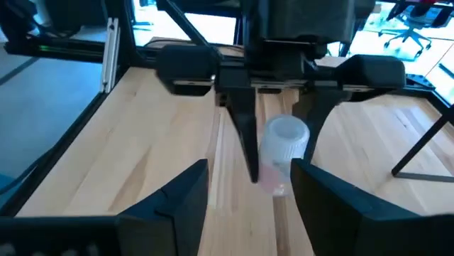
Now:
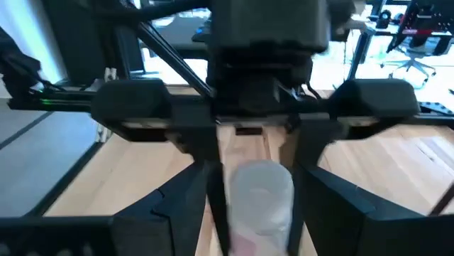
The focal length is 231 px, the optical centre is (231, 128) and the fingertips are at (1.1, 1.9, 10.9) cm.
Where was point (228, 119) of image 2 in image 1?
[257, 81]
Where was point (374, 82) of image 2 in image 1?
[375, 59]
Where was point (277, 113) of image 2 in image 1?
[296, 79]
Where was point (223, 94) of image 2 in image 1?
[256, 62]
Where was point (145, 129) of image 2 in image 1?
[187, 85]
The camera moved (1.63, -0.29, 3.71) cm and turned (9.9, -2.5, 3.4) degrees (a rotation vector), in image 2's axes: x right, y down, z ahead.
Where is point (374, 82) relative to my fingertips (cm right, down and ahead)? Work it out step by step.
In image 1: (375, 59)
Lens distortion: small
Corrected for the turn = (375, 59) rotated by (-9.9, 2.5, -3.4) degrees = (380, 91)
Shift in y = 91 - 82 = 9 px, too small to triangulate
Depth by eye ≈ 13.4 cm
Right of the camera = (x - centre x) · depth / focal length = (374 - 231) · 13.4 / 231 = 8.3 cm
Down from the camera = (y - centre y) · depth / focal length = (82 - 128) · 13.4 / 231 = -2.7 cm
Offset = (right, down, depth) - fingertips = (8.3, -2.7, 13.4) - (1.1, 1.9, 10.9) = (7.2, -4.6, 2.5) cm
Is that point where the fingertips would close? no
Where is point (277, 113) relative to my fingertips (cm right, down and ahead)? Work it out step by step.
In image 1: (296, 79)
Lens distortion: too large to triangulate
Depth by eye ≈ 13.5 cm
Right of the camera = (x - centre x) · depth / focal length = (277 - 231) · 13.5 / 231 = 2.7 cm
Down from the camera = (y - centre y) · depth / focal length = (113 - 128) · 13.5 / 231 = -0.9 cm
Offset = (right, down, depth) - fingertips = (2.7, -0.9, 13.5) - (1.1, 1.9, 10.9) = (1.6, -2.8, 2.6) cm
Is that point where the fingertips would close? no
